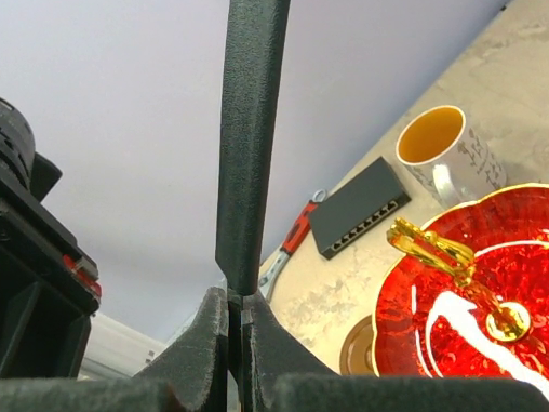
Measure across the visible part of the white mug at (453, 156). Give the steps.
Physical span: about 7.9 cm
Edge pixels: (420, 181), (478, 138)
Apparent span = sqrt((478 - 420)^2 + (181 - 138)^2) = 72 px
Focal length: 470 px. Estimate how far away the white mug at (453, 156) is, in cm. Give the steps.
Distance from the camera = focal length * physical span / apparent span = 470 * 7.9 / 72 = 51.6 cm
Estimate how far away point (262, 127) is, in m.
0.100
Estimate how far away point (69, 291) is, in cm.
17.4
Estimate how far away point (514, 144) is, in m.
0.575
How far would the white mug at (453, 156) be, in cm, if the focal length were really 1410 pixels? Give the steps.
Distance from the camera = focal length * physical span / apparent span = 1410 * 7.9 / 72 = 154.7 cm
